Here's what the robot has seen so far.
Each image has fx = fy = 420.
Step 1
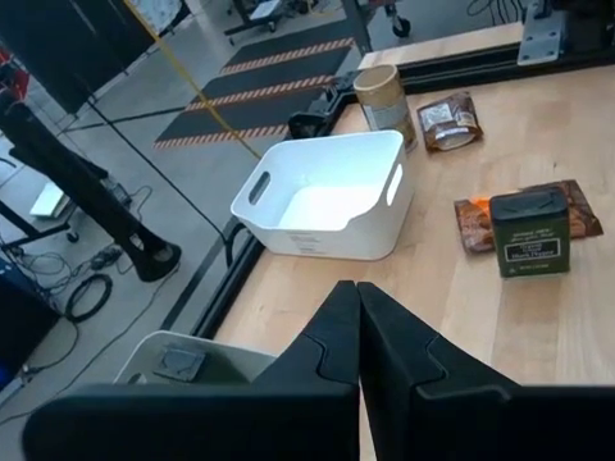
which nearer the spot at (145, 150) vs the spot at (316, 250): the spot at (316, 250)
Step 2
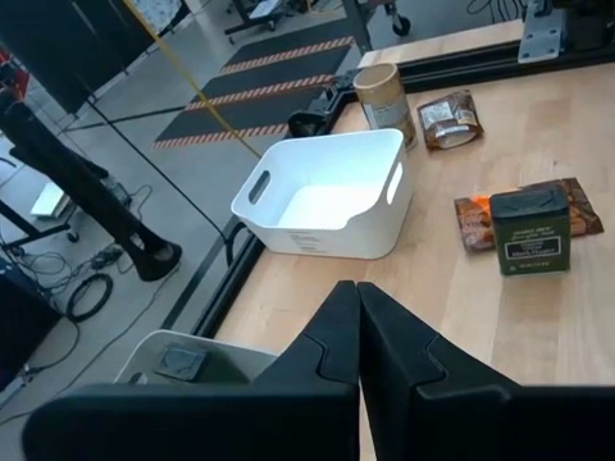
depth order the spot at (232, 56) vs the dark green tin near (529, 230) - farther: the spot at (232, 56)
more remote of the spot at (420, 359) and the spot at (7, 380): the spot at (7, 380)
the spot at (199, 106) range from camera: 11.4 feet
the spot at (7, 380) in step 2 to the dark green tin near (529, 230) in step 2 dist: 8.1 feet
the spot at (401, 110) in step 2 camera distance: 1.8 feet
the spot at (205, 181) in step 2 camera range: 8.4 feet
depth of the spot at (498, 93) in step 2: 1.9 feet
